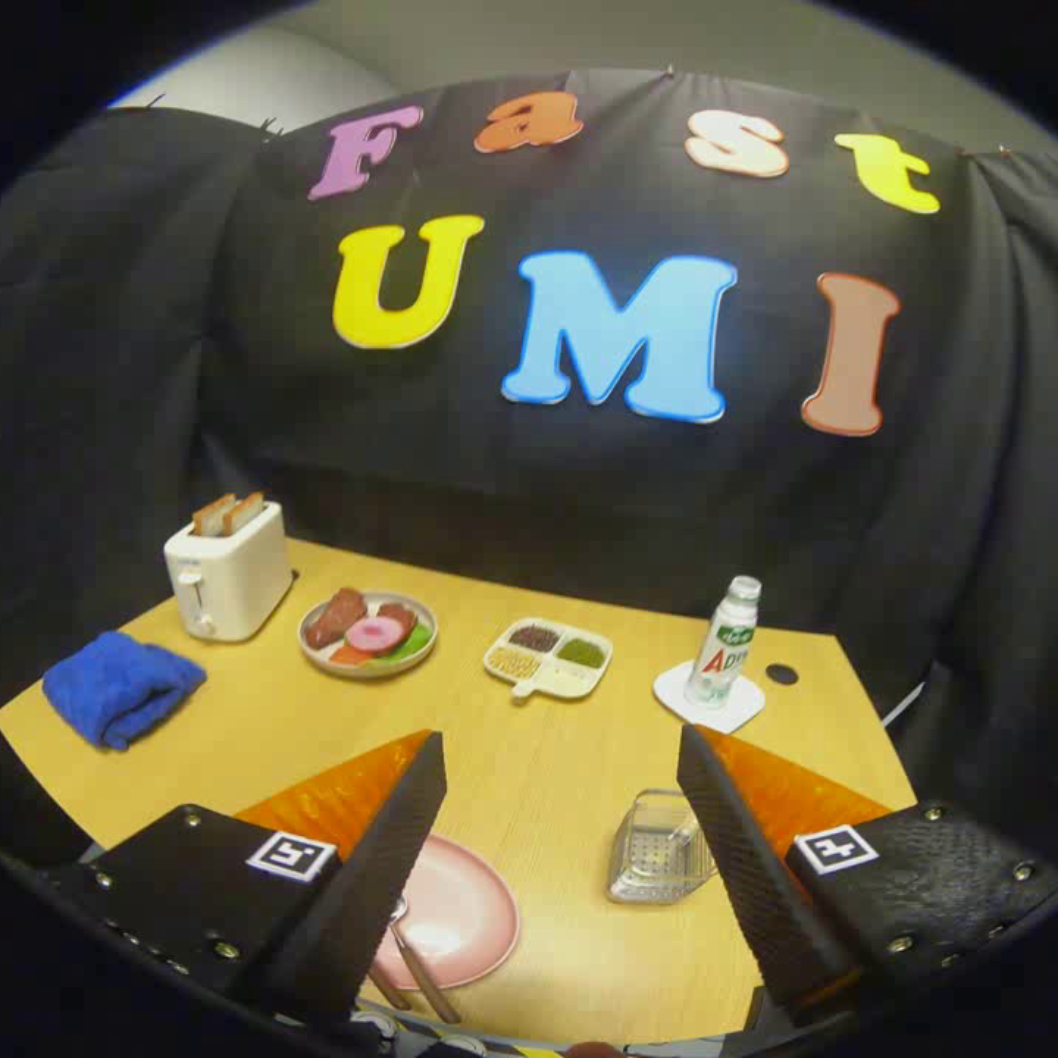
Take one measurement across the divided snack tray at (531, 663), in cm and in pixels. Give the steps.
Real size ≈ 17.4 cm
Opposite edges: (484, 659), (610, 659)
Apparent size = 610 - 484 = 126 px
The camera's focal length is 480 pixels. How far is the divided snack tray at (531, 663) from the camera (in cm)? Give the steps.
Depth = focal length * real size / apparent size = 480 * 17.4 / 126 = 66.3 cm
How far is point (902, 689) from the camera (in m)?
0.775
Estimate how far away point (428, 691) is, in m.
0.558
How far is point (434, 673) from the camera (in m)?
0.594
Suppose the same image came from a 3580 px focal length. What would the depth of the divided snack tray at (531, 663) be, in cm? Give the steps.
Depth = focal length * real size / apparent size = 3580 * 17.4 / 126 = 494.4 cm
